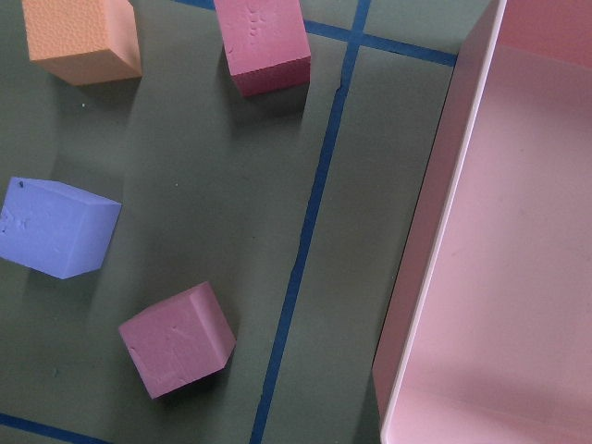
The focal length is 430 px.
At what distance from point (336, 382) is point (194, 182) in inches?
8.33

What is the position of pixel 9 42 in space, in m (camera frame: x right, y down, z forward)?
(-0.249, -0.155, 0.369)

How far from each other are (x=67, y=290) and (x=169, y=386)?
0.446 feet

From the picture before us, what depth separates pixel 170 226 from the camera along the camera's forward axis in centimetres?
37.0

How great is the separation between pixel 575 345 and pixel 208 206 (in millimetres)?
335

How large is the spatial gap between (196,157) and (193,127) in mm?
26

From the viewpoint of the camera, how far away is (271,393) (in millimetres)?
372

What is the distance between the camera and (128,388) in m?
0.375

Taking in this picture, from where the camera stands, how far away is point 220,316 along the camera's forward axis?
35.9 centimetres

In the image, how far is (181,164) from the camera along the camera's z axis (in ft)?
1.207

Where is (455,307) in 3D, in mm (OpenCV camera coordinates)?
(135, 74, 365)

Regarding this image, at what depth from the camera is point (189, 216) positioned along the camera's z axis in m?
0.369

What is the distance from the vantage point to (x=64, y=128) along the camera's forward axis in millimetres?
369

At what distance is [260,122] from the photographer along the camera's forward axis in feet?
1.199

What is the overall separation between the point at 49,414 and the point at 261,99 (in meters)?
0.334

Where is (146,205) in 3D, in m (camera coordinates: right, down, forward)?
(-0.130, -0.013, 0.370)

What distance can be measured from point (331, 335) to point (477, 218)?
0.159 m

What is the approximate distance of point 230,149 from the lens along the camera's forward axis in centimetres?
36.7
